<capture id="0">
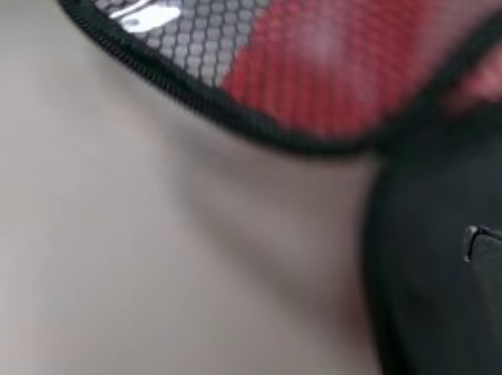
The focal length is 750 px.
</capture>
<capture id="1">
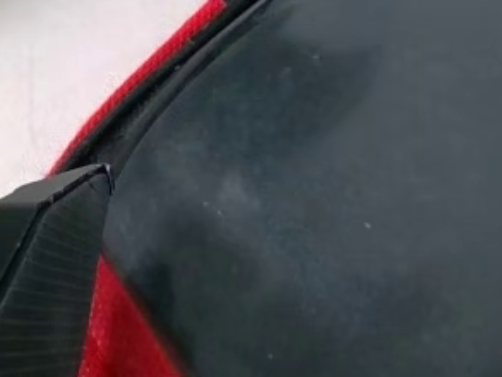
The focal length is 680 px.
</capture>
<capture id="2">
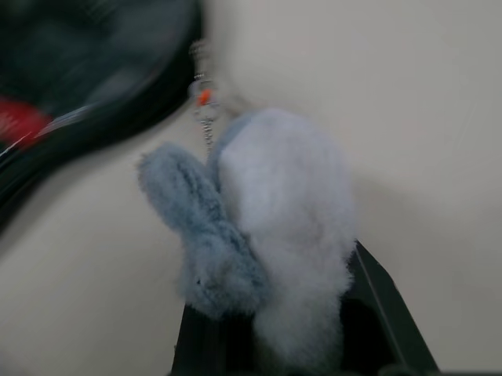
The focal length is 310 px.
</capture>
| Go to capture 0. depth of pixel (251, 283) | 23.1cm |
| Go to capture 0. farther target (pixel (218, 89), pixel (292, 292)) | pixel (292, 292) |
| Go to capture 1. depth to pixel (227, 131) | 12.3cm |
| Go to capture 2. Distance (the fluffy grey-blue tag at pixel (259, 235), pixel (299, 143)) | 2.2cm |
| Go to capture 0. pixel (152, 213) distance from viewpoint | 24.0cm |
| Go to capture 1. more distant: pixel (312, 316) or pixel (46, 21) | pixel (46, 21) |
